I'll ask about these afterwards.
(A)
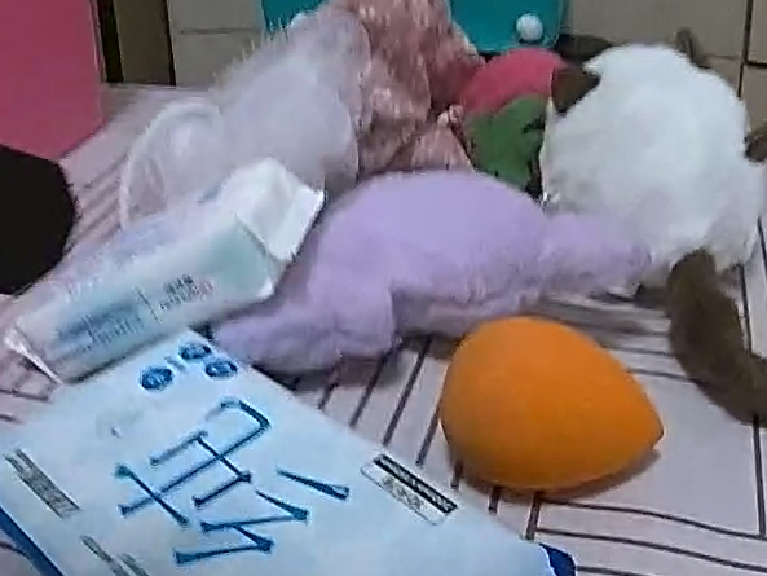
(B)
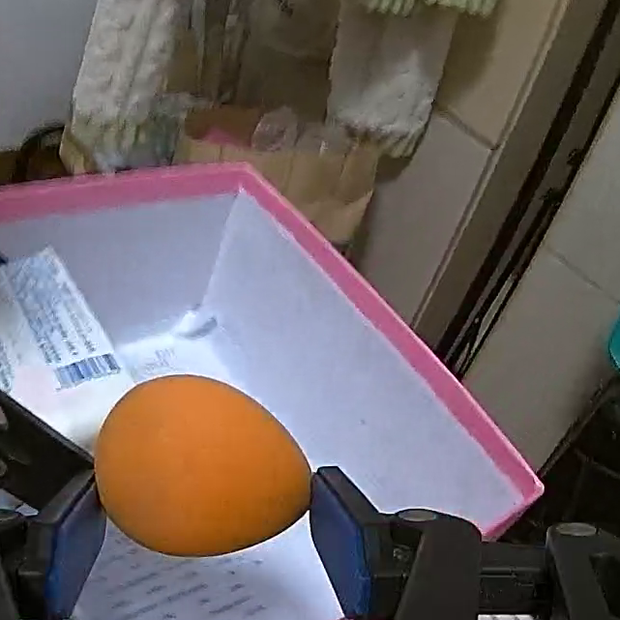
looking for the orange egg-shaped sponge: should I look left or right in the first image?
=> Right.
